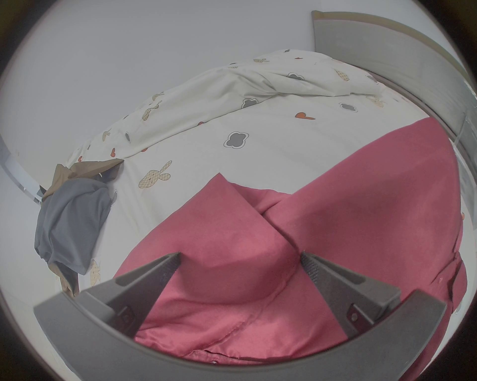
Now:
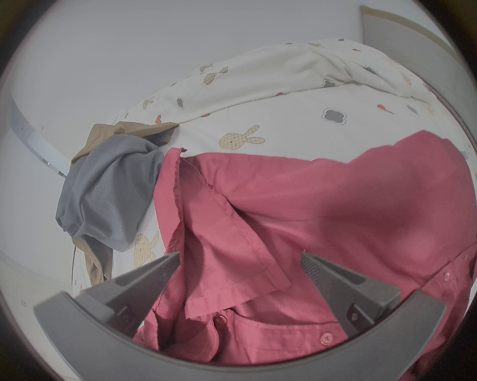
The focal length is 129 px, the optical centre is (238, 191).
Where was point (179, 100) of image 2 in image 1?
[126, 134]
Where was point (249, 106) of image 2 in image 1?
[173, 140]
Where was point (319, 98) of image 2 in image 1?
[233, 121]
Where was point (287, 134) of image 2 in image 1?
[187, 168]
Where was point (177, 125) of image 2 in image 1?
[122, 161]
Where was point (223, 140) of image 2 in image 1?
[145, 177]
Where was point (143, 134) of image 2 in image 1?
[92, 174]
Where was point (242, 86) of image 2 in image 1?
[170, 120]
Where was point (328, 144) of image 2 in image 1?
[217, 173]
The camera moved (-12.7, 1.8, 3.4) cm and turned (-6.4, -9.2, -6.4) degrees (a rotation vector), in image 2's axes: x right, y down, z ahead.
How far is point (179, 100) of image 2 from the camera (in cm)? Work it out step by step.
In image 1: (126, 134)
Lens distortion: too large to triangulate
Depth by eye ≈ 37.2 cm
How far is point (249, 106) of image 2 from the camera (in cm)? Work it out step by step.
In image 1: (173, 140)
Lens distortion: too large to triangulate
Depth by eye ≈ 27.1 cm
